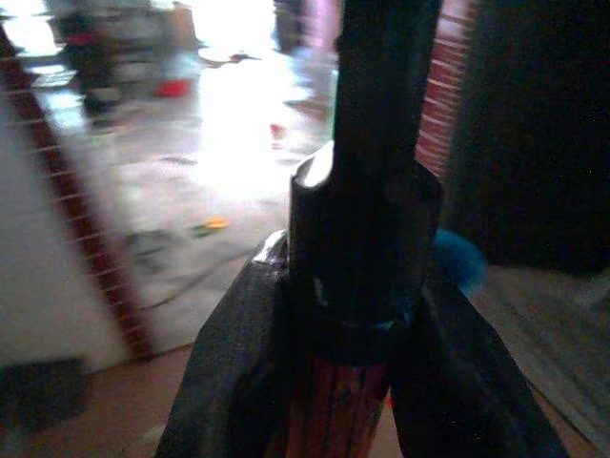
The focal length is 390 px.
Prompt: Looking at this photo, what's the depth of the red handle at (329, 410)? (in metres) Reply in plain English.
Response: In this image, the depth of the red handle at (329, 410) is roughly 0.079 metres.

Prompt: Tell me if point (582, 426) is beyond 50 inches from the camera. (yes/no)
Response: No

